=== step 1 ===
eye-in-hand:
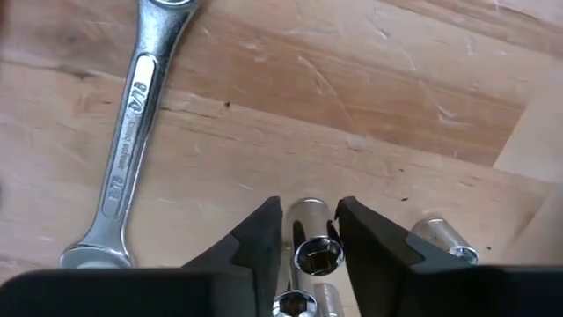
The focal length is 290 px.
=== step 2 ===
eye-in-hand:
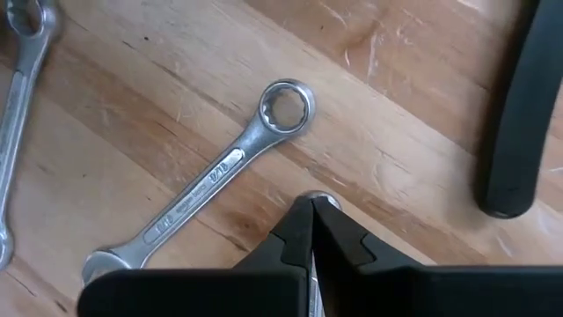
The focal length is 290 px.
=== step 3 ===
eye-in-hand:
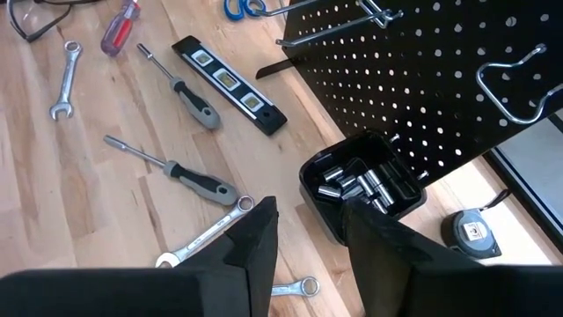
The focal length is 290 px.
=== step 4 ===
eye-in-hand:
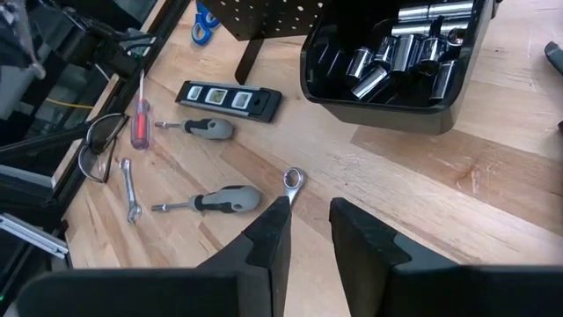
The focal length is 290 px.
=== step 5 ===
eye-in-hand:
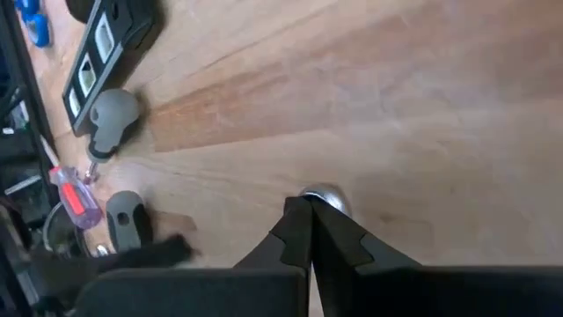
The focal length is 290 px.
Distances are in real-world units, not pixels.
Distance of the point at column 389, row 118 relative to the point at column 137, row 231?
190 mm

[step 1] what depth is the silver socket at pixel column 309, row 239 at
96 mm

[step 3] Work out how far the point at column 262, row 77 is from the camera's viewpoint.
472 mm

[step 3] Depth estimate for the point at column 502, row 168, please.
444 mm

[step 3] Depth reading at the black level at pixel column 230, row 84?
446 mm

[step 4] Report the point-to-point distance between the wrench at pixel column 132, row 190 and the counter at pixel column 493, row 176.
493 mm

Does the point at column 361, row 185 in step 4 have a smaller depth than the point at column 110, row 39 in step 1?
no

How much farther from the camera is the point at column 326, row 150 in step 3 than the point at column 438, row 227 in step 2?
206 mm

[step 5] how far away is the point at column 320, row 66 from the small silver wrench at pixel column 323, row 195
44 mm

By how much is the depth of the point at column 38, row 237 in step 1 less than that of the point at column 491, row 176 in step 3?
331 mm

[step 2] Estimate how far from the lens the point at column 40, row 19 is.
132 mm

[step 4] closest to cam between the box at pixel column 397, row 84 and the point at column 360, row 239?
the point at column 360, row 239

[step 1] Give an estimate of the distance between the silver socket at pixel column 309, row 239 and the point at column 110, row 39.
92 mm

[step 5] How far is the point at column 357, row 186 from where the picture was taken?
94 mm

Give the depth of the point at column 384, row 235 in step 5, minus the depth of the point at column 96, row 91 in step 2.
-43 mm

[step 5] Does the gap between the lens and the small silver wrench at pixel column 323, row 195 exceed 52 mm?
yes

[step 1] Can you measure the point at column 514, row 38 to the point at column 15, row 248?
210 mm

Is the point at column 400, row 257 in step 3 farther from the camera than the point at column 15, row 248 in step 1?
no

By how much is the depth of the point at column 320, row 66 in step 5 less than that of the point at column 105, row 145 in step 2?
43 mm

